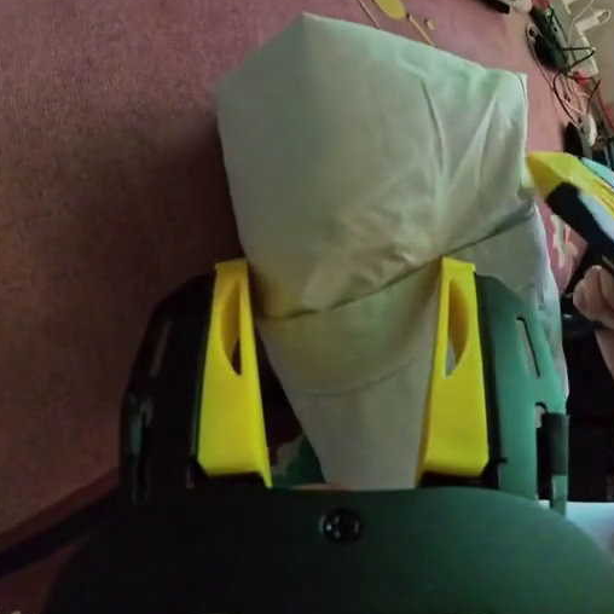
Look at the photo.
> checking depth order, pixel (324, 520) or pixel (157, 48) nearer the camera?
pixel (324, 520)
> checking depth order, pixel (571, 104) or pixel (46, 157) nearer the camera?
pixel (46, 157)
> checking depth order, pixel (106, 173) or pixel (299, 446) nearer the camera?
pixel (106, 173)
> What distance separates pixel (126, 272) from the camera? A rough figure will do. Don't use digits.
nineteen centimetres
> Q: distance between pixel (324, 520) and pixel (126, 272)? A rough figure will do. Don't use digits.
nineteen centimetres
